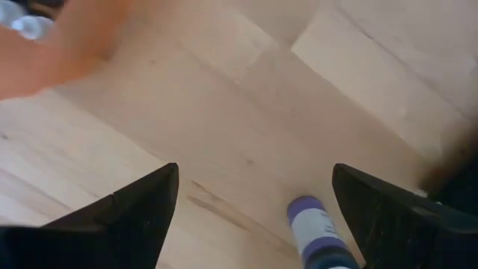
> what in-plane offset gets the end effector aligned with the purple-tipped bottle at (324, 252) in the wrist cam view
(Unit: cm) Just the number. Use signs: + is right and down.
[+4.6, +7.3]
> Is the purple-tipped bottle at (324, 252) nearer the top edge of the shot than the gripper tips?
no
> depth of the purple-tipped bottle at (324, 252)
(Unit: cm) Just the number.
15.9
